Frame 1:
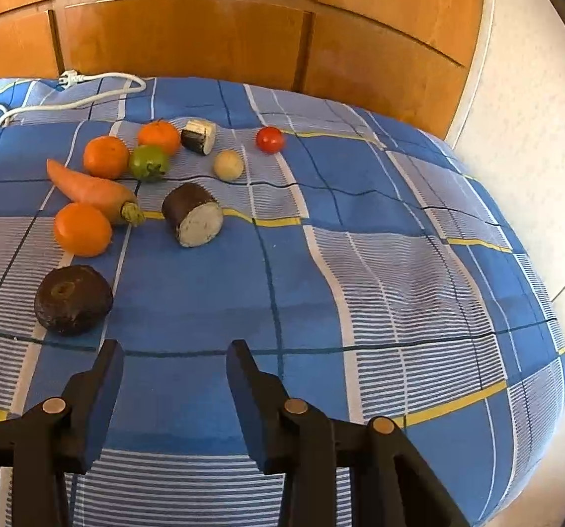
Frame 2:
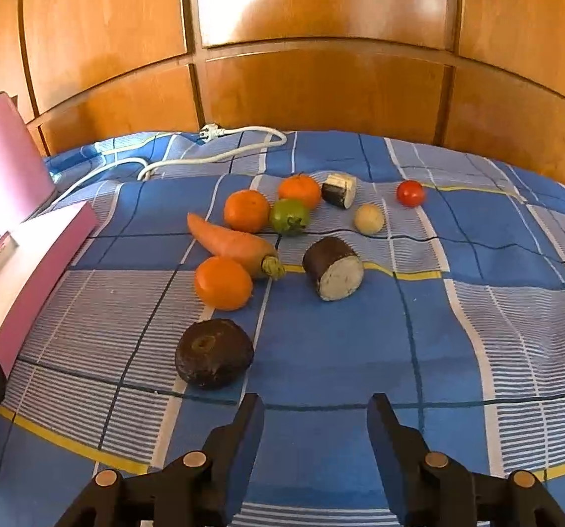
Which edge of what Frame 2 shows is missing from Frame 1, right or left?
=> left
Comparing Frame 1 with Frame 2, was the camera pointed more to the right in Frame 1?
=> yes
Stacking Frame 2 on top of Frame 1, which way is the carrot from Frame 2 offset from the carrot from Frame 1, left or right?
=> right
